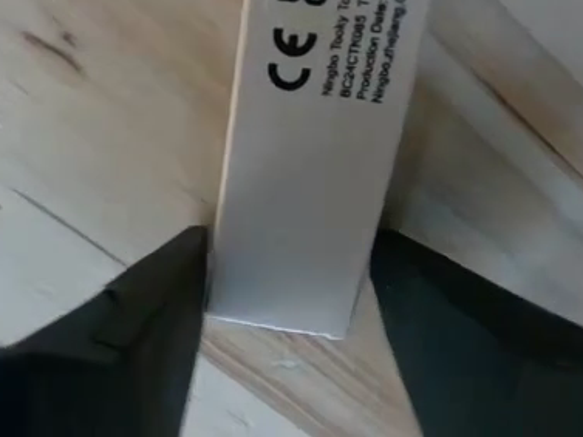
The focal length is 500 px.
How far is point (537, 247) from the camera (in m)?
0.103
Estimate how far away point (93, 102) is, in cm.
9.8
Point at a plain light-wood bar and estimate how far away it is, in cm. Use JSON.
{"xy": [320, 67], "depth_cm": 8.3}
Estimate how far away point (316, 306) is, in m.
0.098
